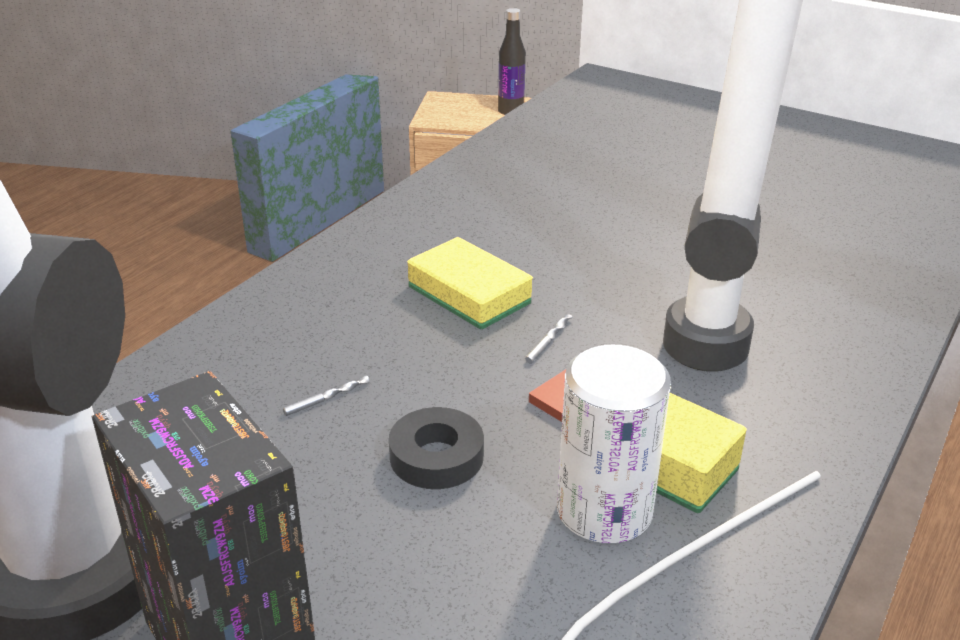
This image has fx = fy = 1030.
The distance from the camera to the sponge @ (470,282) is 909 millimetres.
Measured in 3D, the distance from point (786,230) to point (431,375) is 429 millimetres.
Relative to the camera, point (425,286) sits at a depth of 934 millimetres.
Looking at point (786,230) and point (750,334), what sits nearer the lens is point (750,334).
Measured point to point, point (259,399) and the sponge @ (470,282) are 212 millimetres apart.
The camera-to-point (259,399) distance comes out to 817 millimetres.
